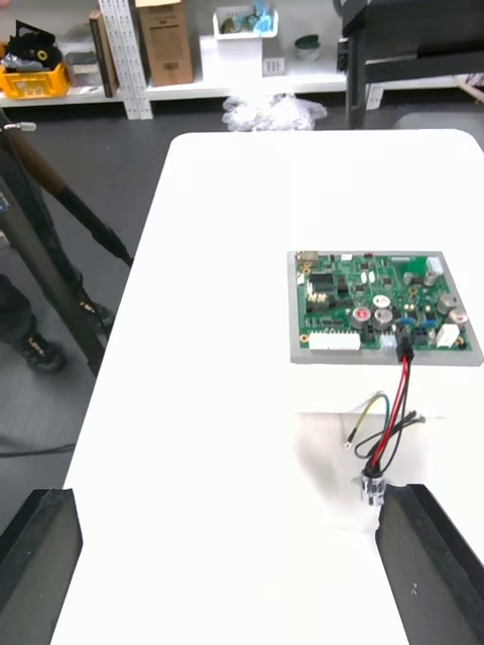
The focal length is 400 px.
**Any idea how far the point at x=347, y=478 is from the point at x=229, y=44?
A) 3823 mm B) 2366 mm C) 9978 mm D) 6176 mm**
B)

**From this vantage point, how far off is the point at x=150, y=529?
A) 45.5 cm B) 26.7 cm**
A)

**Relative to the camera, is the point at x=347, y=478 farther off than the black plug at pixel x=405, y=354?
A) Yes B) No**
A)

